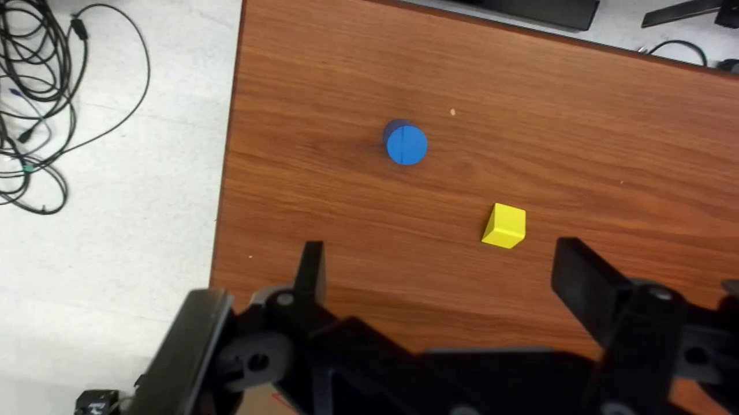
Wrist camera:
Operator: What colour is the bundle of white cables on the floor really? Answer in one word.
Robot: Black
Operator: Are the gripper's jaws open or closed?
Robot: The gripper's jaws are open.
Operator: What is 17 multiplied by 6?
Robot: 17 multiplied by 6 is 102.
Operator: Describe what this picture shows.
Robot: A robot gripper is above a brown wood-grain table with two small coloured blocks on it, and black cables lie on the pale floor to the left.
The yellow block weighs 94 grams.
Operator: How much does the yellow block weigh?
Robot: The yellow block weighs 94 grams.
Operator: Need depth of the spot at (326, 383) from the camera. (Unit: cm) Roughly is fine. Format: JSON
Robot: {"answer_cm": 10}
